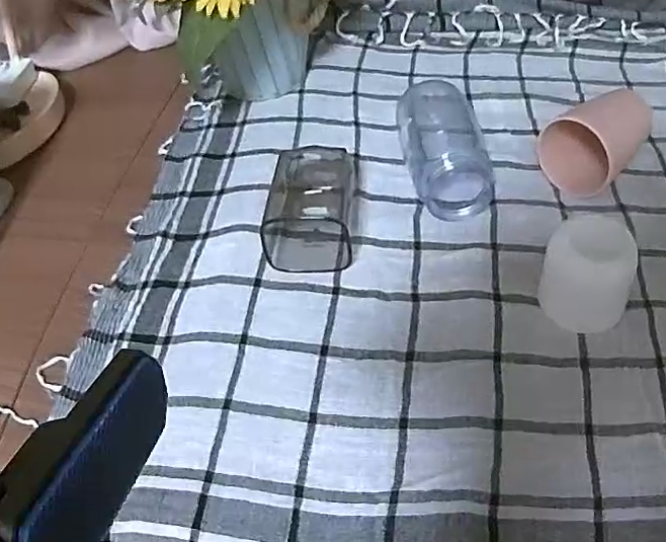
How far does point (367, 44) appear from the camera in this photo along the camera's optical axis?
2.336ft

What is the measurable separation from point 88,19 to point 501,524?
31.23 inches

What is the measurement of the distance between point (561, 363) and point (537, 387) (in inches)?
1.00

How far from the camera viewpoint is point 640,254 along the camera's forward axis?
1.493 ft

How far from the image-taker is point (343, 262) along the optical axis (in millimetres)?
489

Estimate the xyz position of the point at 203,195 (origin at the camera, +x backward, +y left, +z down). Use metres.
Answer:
(-0.558, 0.119, -0.067)

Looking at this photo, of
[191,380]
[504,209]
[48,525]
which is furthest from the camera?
[504,209]

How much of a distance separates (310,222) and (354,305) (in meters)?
0.094

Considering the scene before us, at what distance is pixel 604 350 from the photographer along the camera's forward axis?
1.328ft

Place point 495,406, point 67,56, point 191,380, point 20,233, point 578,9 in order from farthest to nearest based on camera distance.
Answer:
point 67,56 > point 578,9 > point 20,233 > point 191,380 > point 495,406

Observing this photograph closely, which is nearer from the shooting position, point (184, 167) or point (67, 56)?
point (184, 167)

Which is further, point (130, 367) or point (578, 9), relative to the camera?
point (578, 9)

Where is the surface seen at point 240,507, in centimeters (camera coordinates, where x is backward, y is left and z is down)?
(-36.5, 6.0, 14.7)

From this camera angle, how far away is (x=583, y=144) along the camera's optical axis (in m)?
0.509

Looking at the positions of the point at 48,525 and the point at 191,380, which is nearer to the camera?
the point at 48,525

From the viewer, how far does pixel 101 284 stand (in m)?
0.503

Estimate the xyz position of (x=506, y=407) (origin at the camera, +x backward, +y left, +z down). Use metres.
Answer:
(-0.388, -0.110, 0.091)

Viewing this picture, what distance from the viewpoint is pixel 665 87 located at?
1.976 ft

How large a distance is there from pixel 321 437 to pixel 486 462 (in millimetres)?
105

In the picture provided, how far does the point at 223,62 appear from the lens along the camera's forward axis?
0.622m

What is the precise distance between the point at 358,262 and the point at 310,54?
1.086 ft

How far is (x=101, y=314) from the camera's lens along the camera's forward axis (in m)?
0.476

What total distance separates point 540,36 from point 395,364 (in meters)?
0.469
